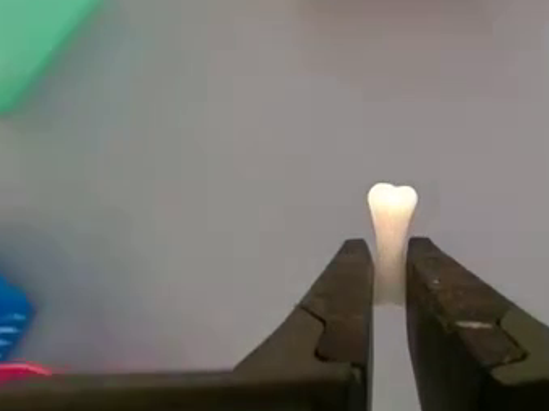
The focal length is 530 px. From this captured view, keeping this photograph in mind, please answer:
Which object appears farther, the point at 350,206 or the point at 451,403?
the point at 350,206

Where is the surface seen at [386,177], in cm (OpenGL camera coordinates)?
(5.1, 1.3, -23.4)

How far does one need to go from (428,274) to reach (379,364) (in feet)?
0.458

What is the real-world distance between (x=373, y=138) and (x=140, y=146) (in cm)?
12.7

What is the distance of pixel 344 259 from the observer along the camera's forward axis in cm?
9.5

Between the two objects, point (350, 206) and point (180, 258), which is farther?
point (180, 258)

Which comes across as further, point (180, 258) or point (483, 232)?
point (180, 258)

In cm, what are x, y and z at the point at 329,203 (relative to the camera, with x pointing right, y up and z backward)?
(2.6, 0.1, -24.1)

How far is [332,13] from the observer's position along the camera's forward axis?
0.881 ft

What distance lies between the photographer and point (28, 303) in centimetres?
28.1

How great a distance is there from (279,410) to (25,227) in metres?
0.302

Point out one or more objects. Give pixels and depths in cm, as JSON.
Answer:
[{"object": "white bone trinket", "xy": [389, 224], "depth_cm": 9.1}]

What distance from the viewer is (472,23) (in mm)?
238

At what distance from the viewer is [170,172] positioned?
0.278 metres

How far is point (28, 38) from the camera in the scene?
0.317 meters

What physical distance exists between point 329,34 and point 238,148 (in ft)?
0.245

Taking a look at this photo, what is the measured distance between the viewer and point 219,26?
0.964 ft

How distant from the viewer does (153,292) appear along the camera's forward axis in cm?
26.3
